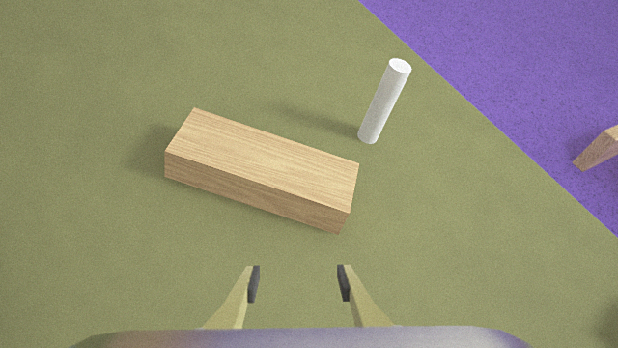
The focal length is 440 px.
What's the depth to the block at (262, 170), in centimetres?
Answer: 34.9
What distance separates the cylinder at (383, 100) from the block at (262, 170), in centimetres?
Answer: 14.0
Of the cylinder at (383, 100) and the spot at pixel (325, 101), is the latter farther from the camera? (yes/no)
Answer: yes
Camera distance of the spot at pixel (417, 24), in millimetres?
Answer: 2511
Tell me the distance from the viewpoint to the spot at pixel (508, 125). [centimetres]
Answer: 204.3
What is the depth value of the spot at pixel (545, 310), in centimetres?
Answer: 36.4
